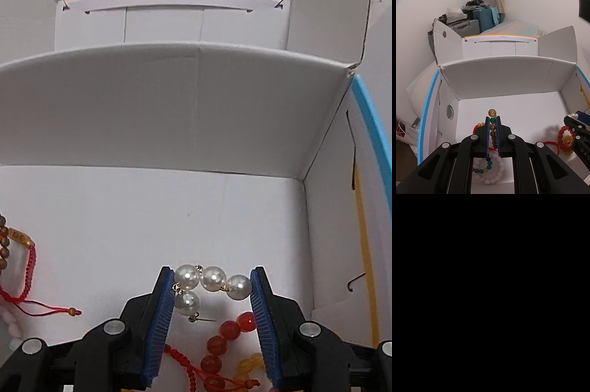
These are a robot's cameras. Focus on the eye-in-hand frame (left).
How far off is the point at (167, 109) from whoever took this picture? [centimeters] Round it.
roughly 18 centimeters

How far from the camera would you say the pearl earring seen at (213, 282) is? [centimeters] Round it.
roughly 12 centimeters

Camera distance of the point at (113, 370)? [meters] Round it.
roughly 0.06 meters

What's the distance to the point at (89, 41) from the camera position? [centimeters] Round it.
roughly 34 centimeters

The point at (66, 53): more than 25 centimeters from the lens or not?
no

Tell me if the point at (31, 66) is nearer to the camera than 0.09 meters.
no

